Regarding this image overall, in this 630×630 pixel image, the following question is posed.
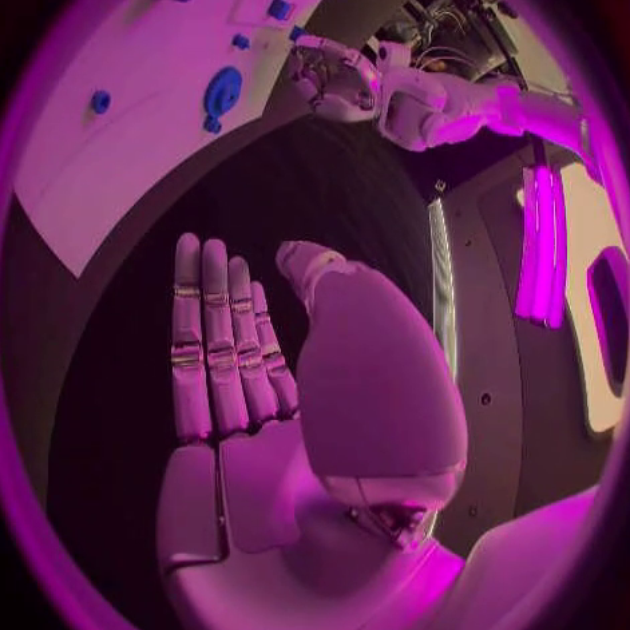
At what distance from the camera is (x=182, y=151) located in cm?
17.3

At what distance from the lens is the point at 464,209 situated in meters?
1.66

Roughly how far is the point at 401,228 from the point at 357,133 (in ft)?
2.76

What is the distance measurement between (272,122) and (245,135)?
10.9cm

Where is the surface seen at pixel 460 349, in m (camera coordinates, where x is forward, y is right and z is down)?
(1.218, 1.221, 0.234)

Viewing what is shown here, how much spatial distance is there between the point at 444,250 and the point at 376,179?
113.6 cm

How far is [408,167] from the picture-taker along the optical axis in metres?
2.03

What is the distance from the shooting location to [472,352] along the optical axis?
112.2 cm

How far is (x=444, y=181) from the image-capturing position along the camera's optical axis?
6.365 feet

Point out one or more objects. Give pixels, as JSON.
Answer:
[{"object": "board", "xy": [115, 141]}]

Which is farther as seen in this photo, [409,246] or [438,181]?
[438,181]

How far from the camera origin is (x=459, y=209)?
1738mm

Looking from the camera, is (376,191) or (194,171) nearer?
(194,171)

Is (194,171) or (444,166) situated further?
(444,166)

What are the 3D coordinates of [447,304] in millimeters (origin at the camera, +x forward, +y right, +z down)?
(1477, 1280, -81)

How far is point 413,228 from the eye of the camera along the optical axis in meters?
1.62

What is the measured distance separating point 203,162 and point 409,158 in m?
2.69

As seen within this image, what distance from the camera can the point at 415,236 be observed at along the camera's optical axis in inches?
62.56
